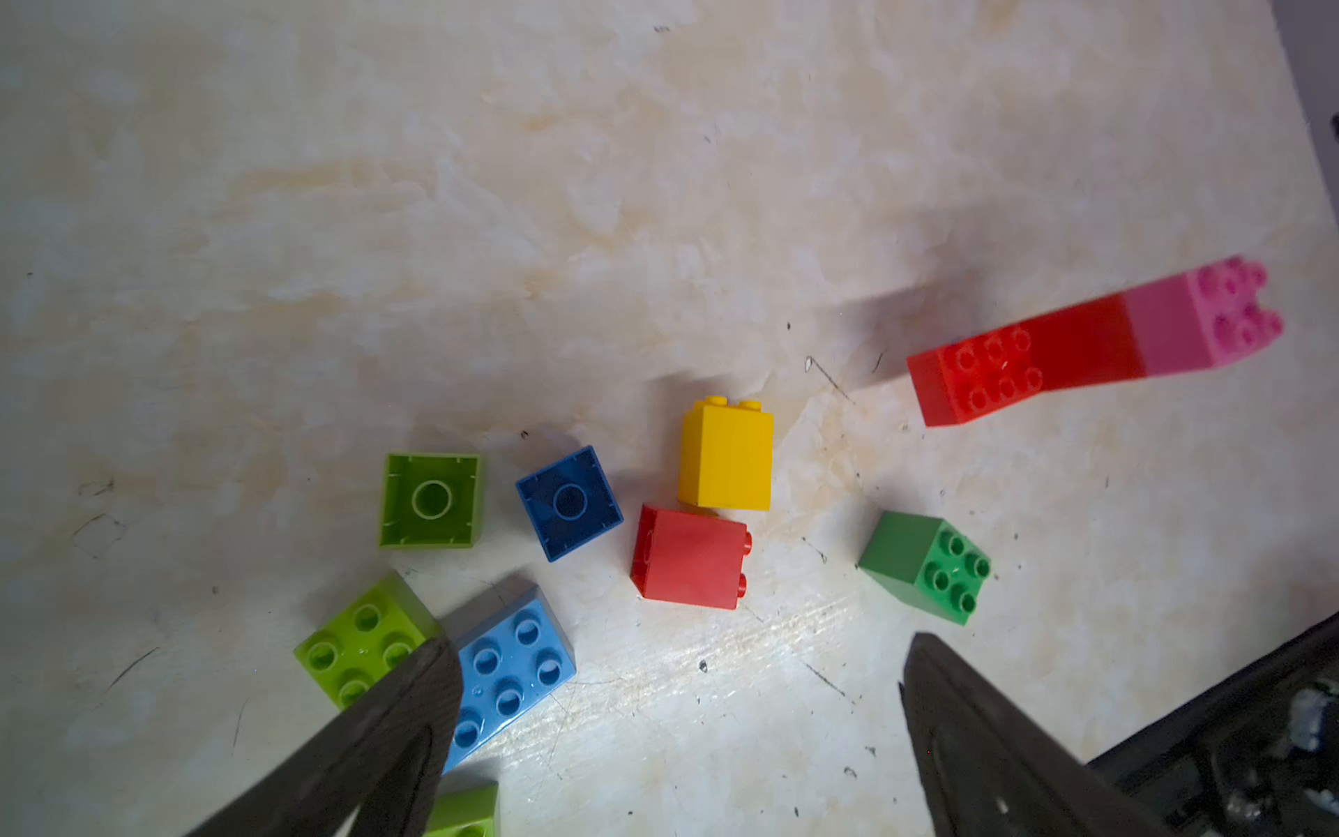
> Would the gripper, opening to 0.05 m, be wide enough for the blue brick located at (574, 513)?
Yes
> Is the yellow brick located at (727, 434) to the left or right of the square green lego brick located at (429, 507) in the image?
right
> Tell me the move, in the camera's own directions (left/right, up/down, forward/back), that brings the blue brick located at (574, 513) to where the yellow brick located at (727, 434) is. (in metres)
right 0.061, up 0.029, forward 0.008
